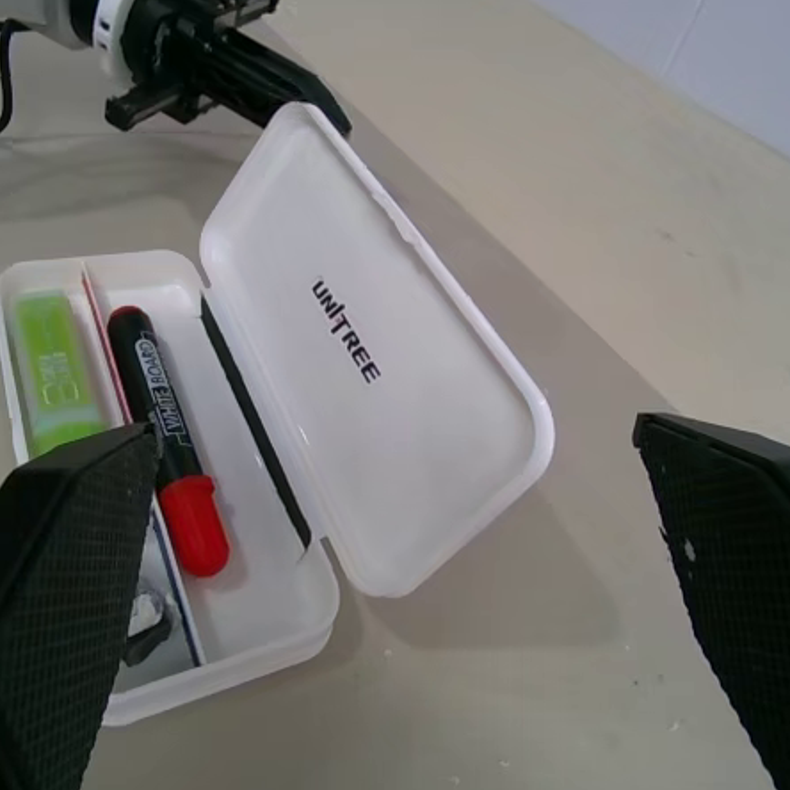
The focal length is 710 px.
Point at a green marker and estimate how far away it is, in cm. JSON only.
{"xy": [63, 411], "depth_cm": 26.0}
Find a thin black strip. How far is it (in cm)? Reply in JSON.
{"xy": [233, 376], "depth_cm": 29.9}
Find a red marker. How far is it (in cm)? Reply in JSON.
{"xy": [185, 491], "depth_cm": 24.5}
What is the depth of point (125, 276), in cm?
33.0
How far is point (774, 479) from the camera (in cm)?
7.3
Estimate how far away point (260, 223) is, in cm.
31.0
